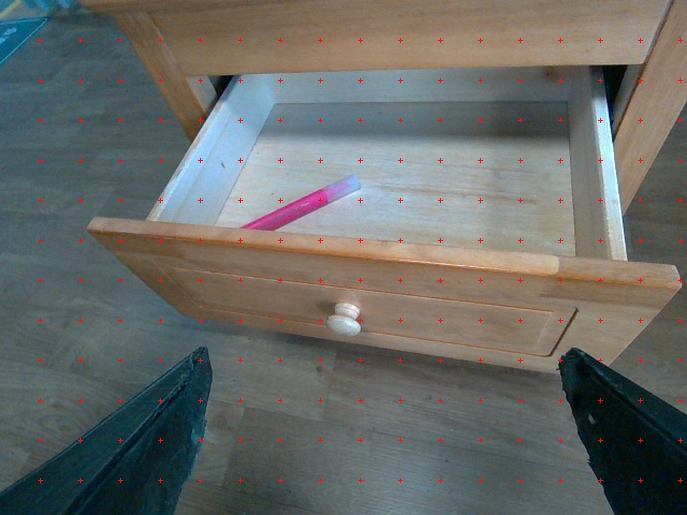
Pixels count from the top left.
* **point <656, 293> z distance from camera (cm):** 21.4
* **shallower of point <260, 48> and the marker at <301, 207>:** point <260, 48>
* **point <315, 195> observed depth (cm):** 42.2
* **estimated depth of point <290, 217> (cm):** 41.7
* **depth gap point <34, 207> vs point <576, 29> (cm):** 73.5
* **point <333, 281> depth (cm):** 28.3
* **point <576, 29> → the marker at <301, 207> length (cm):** 26.0
